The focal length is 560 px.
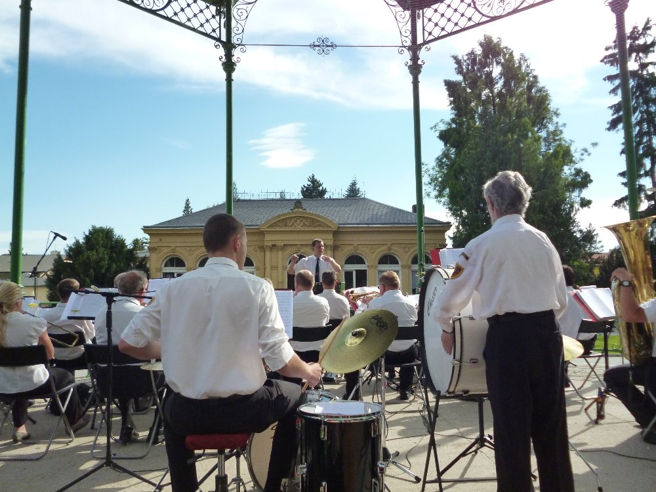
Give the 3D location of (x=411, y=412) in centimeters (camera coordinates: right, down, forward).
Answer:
(99, 197, 659)

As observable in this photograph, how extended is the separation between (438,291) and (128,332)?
1947mm

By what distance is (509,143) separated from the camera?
31.4 m

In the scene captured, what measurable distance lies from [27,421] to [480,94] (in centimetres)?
3358

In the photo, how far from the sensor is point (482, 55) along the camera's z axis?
117ft

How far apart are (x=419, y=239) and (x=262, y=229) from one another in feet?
94.0

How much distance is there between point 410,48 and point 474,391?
21.9 feet

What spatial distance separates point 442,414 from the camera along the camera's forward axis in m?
6.52

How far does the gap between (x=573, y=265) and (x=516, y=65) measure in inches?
508

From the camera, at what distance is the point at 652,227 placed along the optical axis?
24656 millimetres

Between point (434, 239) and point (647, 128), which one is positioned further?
point (434, 239)

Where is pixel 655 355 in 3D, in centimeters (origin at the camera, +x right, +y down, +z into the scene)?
(287, 96, 489)

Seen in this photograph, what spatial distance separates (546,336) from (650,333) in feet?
7.97

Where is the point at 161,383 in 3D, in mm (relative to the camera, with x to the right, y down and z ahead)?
(-1694, 1395, 5656)

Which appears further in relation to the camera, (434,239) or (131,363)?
(434,239)

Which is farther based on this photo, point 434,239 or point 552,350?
point 434,239

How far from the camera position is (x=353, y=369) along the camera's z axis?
11.3ft

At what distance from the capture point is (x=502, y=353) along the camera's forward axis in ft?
10.2

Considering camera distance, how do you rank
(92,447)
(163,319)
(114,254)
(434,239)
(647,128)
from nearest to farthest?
(163,319)
(92,447)
(647,128)
(434,239)
(114,254)

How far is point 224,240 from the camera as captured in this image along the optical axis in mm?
3242

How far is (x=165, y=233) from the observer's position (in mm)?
37062

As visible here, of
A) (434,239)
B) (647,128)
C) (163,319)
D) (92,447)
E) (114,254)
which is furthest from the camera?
(114,254)

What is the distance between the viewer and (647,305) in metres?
4.54
